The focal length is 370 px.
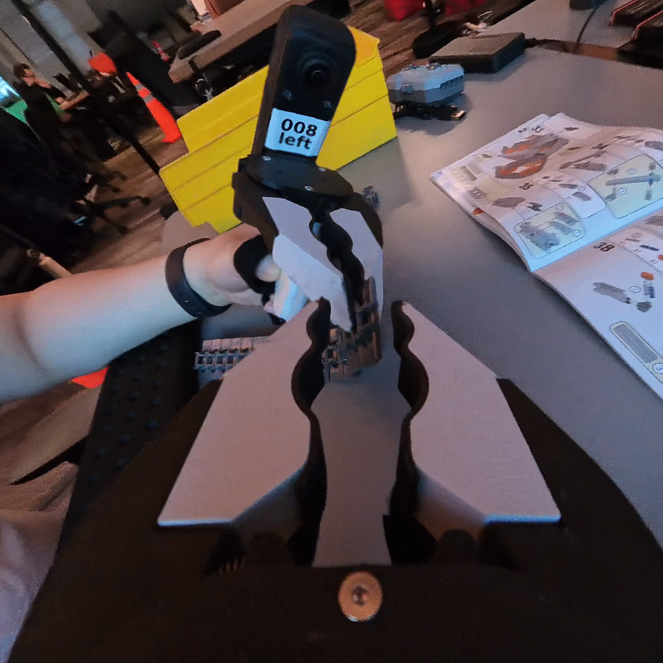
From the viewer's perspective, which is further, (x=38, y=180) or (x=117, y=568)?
(x=38, y=180)

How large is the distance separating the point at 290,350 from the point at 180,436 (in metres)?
0.04

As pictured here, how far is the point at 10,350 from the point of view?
374 millimetres

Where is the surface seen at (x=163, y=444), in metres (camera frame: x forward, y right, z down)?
(0.080, -0.034, 0.024)

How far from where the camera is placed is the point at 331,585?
0.05m

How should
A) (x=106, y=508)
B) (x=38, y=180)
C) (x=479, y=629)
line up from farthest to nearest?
1. (x=38, y=180)
2. (x=106, y=508)
3. (x=479, y=629)

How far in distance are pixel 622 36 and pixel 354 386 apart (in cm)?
48.8

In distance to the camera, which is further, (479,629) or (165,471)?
(165,471)

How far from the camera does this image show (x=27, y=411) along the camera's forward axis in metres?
2.03

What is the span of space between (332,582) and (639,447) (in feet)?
0.58

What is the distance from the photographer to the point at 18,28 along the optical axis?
546.2 cm

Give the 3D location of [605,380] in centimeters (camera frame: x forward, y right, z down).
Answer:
(18.0, 14.5, 2.6)

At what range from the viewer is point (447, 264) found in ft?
0.94

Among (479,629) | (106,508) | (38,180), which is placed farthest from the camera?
(38,180)

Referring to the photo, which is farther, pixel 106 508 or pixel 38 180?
pixel 38 180

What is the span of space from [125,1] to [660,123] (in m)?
6.89

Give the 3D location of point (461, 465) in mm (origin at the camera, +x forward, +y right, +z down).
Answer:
(70, 26, 26)

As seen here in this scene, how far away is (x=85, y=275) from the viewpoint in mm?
378

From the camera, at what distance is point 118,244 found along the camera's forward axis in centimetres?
301.3

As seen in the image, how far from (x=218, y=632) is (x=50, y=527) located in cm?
43.4

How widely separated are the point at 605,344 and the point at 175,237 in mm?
571

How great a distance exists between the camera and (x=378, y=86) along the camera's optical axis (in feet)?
1.39

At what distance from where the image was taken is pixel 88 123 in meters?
4.57
